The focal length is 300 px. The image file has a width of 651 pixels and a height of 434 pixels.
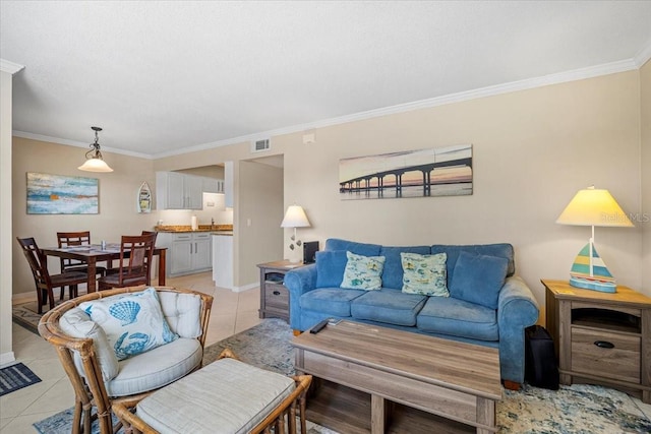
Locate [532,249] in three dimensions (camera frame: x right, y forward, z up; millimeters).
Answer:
(1929, 2783, -303)

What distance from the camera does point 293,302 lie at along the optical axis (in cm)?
296

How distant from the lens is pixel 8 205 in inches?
98.6

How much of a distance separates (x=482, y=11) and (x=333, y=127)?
2.19m

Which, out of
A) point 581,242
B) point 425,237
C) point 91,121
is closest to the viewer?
point 581,242

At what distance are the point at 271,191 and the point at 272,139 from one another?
4.33 ft

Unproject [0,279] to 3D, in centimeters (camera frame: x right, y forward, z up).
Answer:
(-267, 246, -51)

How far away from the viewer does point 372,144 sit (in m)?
3.60

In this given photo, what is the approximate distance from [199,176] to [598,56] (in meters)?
6.44

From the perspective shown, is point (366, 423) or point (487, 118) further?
point (487, 118)

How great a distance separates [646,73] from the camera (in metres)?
2.34

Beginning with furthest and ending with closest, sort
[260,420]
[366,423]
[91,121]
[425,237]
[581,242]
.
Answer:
1. [91,121]
2. [425,237]
3. [581,242]
4. [366,423]
5. [260,420]

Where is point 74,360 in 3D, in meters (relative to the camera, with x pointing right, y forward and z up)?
(-1.19, 1.42, -0.68)

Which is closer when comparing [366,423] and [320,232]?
[366,423]

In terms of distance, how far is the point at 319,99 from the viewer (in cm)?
323

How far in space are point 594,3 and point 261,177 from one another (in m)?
4.51

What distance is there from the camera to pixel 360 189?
3.65m

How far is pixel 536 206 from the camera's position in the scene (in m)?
2.76

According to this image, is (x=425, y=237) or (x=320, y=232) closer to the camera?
(x=425, y=237)

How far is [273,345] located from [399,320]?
1225 millimetres

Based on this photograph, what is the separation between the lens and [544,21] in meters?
1.98

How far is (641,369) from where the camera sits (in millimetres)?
1949

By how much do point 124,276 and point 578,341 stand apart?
4445 millimetres
